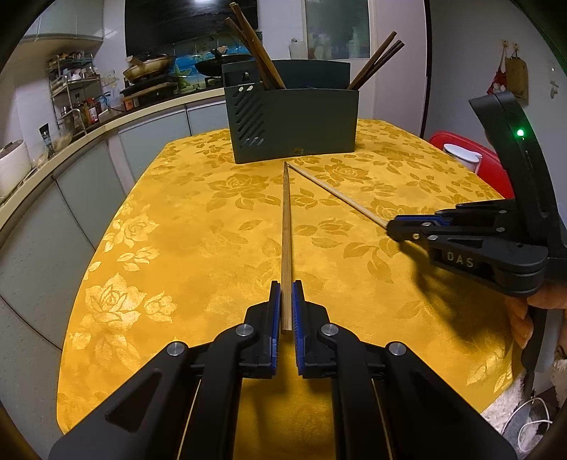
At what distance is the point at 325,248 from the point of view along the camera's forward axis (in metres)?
0.184

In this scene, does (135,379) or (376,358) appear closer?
(135,379)

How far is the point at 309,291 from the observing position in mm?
153

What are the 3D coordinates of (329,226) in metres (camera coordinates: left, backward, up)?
(-0.045, -0.206, 0.008)

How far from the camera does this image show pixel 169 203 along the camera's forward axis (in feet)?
0.840

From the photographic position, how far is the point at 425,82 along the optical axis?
66.1 cm

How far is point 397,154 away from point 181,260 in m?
0.391

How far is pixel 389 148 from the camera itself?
376mm

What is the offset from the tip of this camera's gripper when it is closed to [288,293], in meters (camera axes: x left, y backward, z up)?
(-0.004, 0.000, -0.002)

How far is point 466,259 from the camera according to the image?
0.088 m

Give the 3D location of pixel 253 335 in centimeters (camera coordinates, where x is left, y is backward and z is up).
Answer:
(1.1, -7.5, -3.8)

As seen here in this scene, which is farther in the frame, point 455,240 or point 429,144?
point 429,144

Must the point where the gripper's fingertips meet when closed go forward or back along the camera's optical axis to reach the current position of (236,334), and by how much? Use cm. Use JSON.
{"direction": "back", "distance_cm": 5.5}

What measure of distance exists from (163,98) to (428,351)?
129.4cm

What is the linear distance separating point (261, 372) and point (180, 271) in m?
0.137

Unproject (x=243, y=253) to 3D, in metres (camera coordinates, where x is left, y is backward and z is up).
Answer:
(0.033, -0.185, -0.016)

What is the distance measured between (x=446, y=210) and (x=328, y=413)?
182 mm

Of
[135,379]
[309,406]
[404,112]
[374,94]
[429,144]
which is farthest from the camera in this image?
[404,112]

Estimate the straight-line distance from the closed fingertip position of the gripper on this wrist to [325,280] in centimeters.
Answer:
4.3

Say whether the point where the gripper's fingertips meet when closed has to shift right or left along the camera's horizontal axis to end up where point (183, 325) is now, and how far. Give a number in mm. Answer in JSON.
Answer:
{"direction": "left", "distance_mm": 70}

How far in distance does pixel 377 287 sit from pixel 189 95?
3.312 ft

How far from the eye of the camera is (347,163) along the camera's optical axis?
314mm

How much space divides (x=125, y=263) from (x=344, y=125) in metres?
0.362

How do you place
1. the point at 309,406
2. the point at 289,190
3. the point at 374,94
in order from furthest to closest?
the point at 374,94 → the point at 289,190 → the point at 309,406

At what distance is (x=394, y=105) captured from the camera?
0.730 m

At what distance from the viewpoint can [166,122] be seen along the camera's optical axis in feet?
2.607
